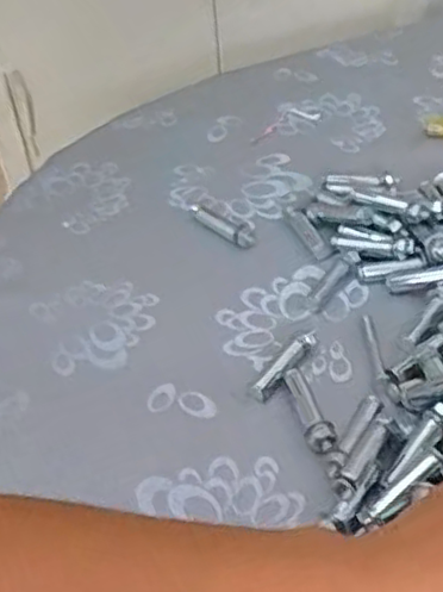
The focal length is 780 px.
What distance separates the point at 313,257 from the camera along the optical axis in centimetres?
51.6

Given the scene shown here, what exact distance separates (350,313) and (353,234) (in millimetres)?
59

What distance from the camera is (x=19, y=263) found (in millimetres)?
531

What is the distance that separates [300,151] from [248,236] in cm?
11.4

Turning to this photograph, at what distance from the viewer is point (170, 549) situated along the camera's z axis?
0.316 metres

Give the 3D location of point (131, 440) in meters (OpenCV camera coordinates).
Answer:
(-0.049, 0.078, 0.431)

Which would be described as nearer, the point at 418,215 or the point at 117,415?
the point at 117,415

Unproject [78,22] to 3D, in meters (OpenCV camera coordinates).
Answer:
(-0.241, -0.459, 1.274)

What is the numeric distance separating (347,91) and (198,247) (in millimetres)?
228

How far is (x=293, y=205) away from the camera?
0.558m

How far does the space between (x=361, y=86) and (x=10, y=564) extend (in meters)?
0.501

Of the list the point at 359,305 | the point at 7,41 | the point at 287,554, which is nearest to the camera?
the point at 287,554

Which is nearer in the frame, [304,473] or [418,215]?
[304,473]

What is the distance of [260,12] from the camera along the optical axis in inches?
52.40

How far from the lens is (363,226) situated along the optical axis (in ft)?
1.706

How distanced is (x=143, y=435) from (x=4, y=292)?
149mm

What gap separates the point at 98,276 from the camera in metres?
0.518

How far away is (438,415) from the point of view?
1.296 feet

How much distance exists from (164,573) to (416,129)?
0.429m

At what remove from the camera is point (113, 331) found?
488 mm

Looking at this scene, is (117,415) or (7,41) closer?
(117,415)

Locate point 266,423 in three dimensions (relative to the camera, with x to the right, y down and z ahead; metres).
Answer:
(0.025, 0.069, 0.435)

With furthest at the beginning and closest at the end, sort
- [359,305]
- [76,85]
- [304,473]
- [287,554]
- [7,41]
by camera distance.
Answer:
[76,85]
[7,41]
[359,305]
[304,473]
[287,554]
